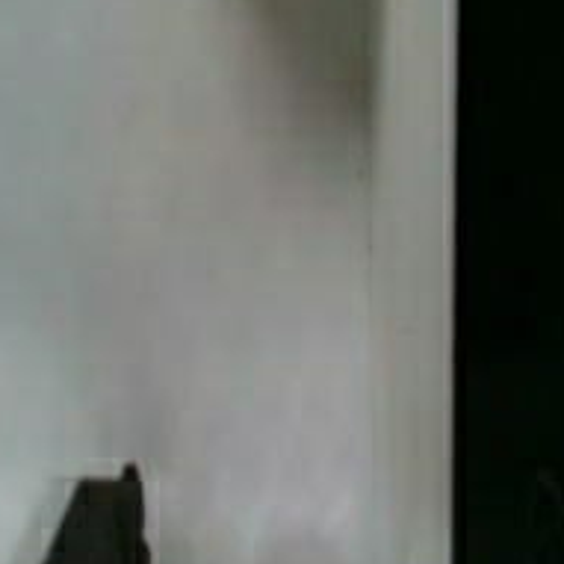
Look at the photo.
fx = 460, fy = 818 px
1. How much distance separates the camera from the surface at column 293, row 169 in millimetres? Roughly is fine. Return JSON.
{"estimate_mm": 94}
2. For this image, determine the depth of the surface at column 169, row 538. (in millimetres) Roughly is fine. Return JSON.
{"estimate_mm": 106}
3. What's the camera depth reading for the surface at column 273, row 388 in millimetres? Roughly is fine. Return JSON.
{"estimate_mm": 101}
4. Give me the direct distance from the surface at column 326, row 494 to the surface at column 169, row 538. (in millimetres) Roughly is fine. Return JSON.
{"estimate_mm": 35}
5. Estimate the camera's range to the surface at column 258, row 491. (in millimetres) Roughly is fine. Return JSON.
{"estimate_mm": 105}
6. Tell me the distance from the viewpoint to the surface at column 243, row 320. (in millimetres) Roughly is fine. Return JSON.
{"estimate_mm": 99}
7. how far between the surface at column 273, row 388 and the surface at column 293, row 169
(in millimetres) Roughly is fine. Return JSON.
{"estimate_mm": 27}
